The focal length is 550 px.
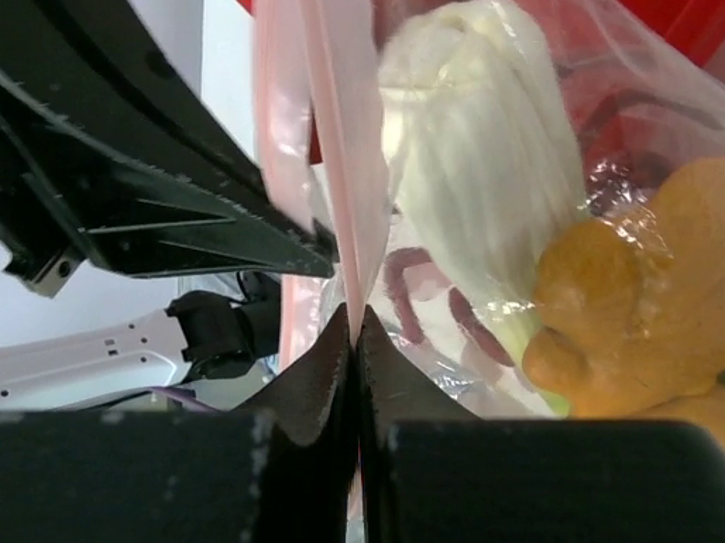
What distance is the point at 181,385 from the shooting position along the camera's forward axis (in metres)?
0.54

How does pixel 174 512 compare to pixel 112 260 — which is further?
pixel 112 260

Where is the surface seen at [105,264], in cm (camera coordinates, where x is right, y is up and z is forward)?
(-9.1, 0.3, 19.3)

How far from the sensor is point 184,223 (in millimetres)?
176

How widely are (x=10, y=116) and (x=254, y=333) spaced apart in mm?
463

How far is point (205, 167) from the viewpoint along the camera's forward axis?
0.17 m

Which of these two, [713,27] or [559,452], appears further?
[713,27]

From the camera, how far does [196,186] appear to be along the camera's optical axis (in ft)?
0.54

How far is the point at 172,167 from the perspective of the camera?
0.532ft

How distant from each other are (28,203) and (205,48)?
59.7 cm

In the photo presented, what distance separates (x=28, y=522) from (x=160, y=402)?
555 mm

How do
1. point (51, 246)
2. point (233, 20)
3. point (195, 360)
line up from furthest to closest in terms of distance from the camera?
point (233, 20) → point (195, 360) → point (51, 246)

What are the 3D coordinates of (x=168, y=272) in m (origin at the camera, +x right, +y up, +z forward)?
(-0.070, -0.001, 0.198)

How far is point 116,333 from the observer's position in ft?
1.65

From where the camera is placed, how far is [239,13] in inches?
24.77

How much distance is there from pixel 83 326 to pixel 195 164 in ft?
2.41

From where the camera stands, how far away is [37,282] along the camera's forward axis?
0.607 feet

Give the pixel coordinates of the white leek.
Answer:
(470, 141)
